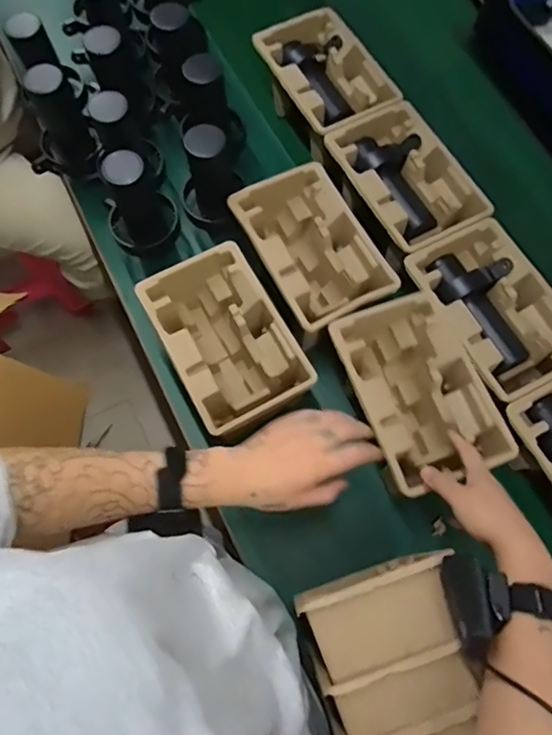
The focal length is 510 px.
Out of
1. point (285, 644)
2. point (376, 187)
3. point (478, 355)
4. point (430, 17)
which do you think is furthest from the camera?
point (430, 17)

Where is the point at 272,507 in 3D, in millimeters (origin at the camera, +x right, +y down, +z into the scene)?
(-3, 136, 494)

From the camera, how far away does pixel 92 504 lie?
423mm

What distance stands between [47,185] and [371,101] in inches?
28.00

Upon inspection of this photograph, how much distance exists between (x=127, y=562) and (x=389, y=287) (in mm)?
469

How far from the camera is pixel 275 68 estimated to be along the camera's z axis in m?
0.761

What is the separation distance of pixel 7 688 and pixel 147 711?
0.065m

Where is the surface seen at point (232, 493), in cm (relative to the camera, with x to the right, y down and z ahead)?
(-4.0, 11.6, 46.9)

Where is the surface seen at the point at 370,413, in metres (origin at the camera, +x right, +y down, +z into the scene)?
(0.110, 0.054, 0.592)

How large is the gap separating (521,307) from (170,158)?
1.924ft

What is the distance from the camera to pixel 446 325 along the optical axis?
631 mm

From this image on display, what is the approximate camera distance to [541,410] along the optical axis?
61.6 centimetres

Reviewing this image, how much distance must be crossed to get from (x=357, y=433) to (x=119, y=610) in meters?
0.313

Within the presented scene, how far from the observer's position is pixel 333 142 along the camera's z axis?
0.737 metres

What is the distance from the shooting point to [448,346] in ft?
2.057

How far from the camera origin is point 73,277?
114.7cm

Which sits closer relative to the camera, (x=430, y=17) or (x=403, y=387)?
(x=403, y=387)

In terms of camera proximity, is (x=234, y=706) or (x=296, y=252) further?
(x=296, y=252)

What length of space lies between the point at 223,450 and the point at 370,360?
0.323m

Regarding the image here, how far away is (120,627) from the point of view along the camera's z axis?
0.805 ft

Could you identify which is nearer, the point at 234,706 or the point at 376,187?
the point at 234,706

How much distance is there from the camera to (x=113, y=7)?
0.864 meters

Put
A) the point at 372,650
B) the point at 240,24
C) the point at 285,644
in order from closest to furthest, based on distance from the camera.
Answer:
the point at 372,650 → the point at 285,644 → the point at 240,24
